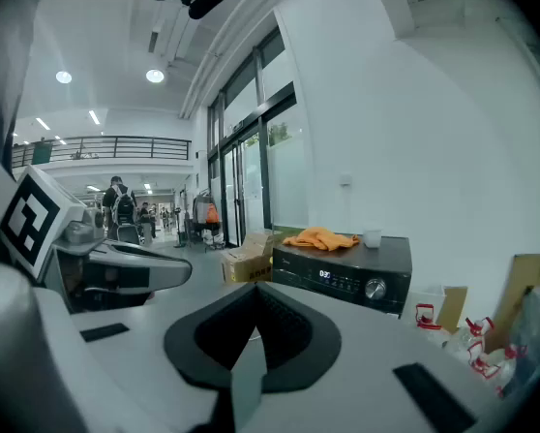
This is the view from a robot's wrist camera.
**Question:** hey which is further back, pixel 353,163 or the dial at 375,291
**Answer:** Pixel 353,163 is farther.

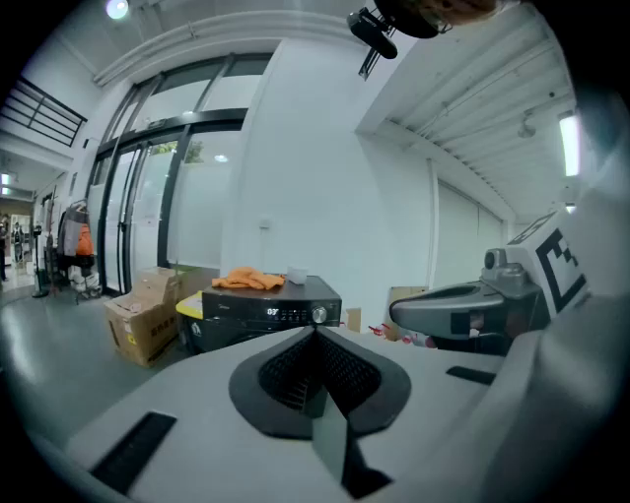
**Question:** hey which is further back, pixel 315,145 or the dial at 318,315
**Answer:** Pixel 315,145 is farther.

